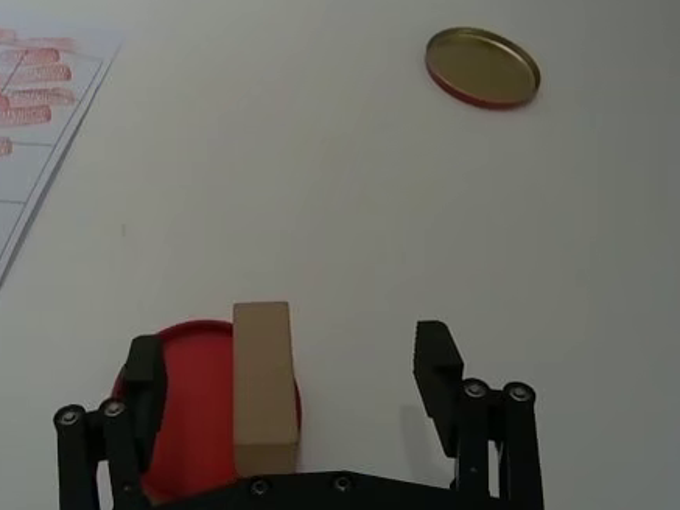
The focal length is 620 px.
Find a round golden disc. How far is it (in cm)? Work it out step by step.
Location: (473, 64)
Opposite edges: (427, 46), (535, 90)
Size in pixels = sqrt((535 - 427)^2 + (90 - 46)^2) = 117 px
Actual size ≈ 6.3 cm
Depth = focal length * actual size / size in pixels = 620 * 6.3 / 117 = 33.4 cm
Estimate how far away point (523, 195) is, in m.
0.294
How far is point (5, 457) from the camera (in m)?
0.204
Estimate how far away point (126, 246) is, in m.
0.255
